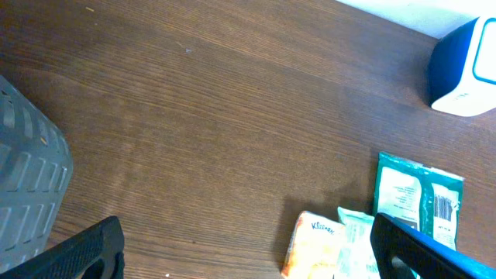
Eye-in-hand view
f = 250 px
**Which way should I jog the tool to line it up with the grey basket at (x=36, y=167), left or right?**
Pretty sure it's left.

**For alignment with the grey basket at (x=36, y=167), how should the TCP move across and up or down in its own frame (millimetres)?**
Go 159 mm left and 29 mm down.

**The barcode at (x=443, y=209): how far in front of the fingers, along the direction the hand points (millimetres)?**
The barcode at (x=443, y=209) is 195 mm ahead.

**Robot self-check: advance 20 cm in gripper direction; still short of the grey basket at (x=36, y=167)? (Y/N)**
N

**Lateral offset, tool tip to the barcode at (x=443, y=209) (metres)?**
About 0.268 m right, I think.

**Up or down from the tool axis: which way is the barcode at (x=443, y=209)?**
Shift down.

